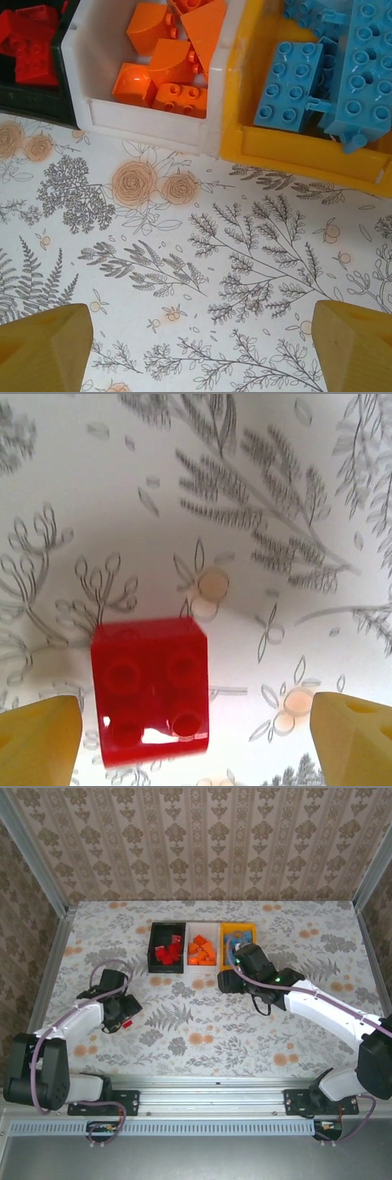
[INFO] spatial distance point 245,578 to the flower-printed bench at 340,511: 4.1 cm
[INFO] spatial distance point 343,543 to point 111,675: 8.9 cm
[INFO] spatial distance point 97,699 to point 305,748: 8.8 cm
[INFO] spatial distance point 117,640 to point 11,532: 4.3 cm
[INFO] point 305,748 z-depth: 13.1 cm
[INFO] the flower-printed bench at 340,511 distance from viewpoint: 11.4 cm
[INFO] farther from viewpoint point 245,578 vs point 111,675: point 245,578
